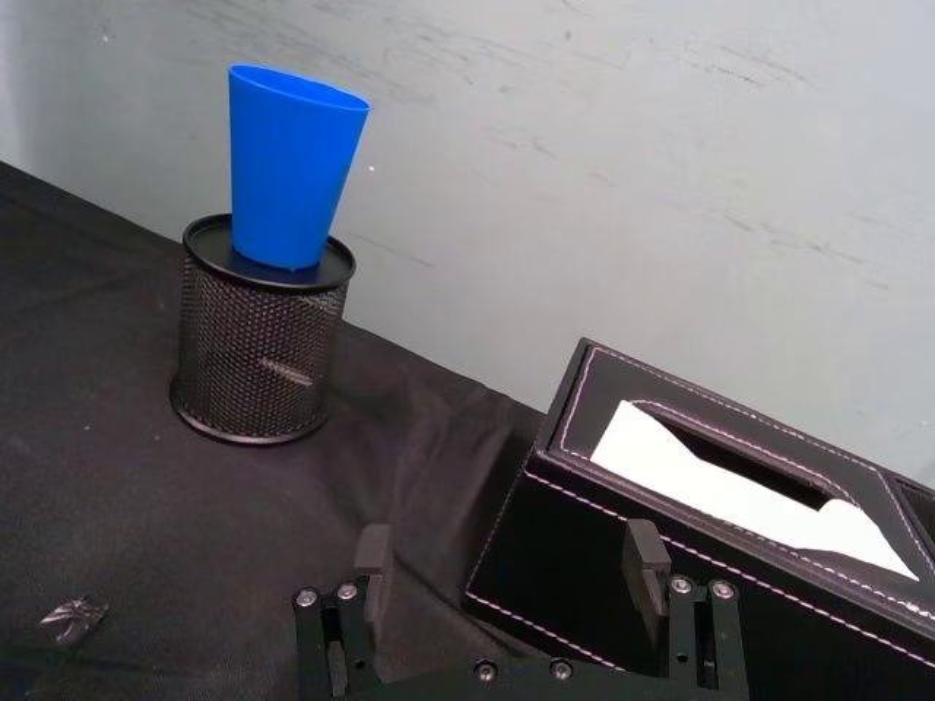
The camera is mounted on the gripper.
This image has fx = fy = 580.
I need the width of the blue cup.
~50 mm
The length of the blue cup is what?
~95 mm
Which is at a greater distance from the camera, the blue cup or the black tissue box?
the blue cup
